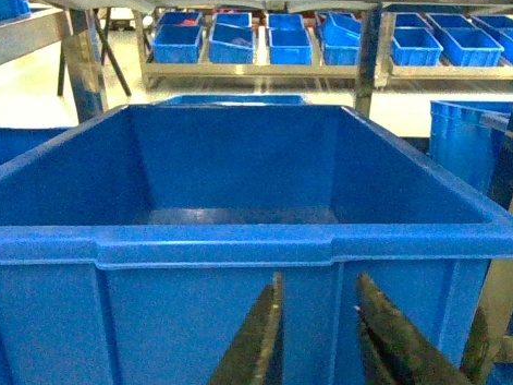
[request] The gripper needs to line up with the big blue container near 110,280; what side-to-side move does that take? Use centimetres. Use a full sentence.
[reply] The side-to-side move that centers the gripper on the big blue container near 110,280 is 9.6cm left.
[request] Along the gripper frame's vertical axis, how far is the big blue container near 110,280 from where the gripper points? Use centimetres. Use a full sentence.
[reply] For the arm to point straight at the big blue container near 110,280, its up/down shift in the gripper frame is 8.3cm down.
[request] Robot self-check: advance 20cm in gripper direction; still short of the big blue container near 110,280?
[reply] No.
